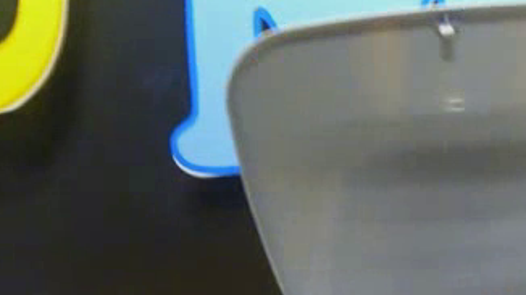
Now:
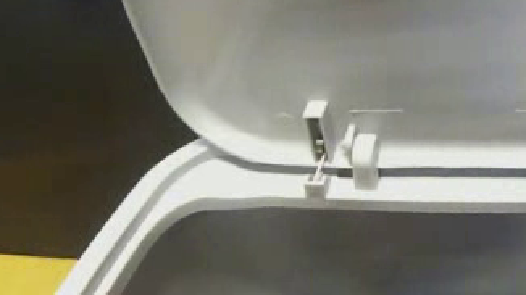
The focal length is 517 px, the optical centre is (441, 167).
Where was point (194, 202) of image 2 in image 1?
out of view
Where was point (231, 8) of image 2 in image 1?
[337, 271]
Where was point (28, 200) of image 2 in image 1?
out of view
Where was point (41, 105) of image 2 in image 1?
[153, 277]
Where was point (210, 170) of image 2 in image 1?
out of view
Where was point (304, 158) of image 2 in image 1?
out of view
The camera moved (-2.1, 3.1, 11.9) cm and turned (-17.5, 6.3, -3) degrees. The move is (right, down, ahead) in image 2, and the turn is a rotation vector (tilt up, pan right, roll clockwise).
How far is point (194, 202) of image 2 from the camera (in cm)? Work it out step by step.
Match in image 1: out of view, so can't triangulate
Depth ≈ 16.9 cm
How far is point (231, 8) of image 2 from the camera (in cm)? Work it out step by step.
Match in image 1: (337, 271)
Lens distortion: too large to triangulate
Depth ≈ 13.9 cm
